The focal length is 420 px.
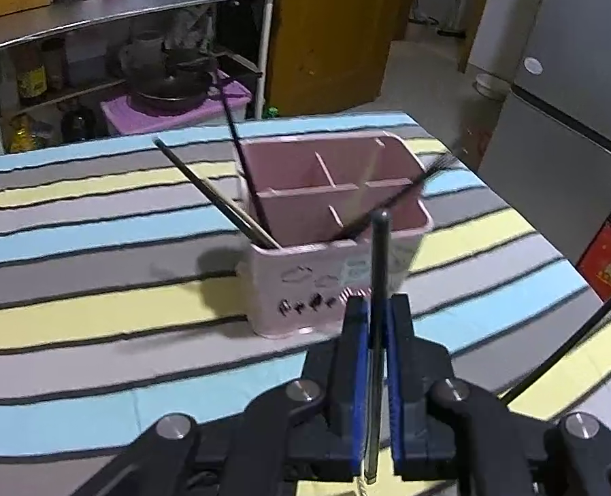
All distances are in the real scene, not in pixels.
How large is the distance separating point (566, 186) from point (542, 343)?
3.290 ft

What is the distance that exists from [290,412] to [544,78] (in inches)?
50.97

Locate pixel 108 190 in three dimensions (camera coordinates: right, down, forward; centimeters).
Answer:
(-24.5, -6.3, 47.3)

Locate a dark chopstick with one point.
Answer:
[379,276]

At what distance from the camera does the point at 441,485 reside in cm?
27.5

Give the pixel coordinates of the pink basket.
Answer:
(337, 249)

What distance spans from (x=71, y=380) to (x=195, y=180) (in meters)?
0.217

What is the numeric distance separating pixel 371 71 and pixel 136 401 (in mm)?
2155

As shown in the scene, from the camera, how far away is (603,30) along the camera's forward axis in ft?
2.661

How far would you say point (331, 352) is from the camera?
0.097 m

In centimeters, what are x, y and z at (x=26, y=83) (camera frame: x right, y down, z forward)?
(-98.8, -51.1, 112.0)

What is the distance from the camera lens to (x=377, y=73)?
2152mm

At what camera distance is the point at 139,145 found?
0.564 meters

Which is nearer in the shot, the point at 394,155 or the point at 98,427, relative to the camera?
the point at 98,427

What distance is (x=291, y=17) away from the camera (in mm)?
1510

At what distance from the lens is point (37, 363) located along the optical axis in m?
0.305

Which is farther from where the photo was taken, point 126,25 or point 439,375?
point 126,25

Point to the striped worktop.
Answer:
[75, 317]

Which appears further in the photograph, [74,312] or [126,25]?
[126,25]

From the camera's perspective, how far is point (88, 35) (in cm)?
120.9
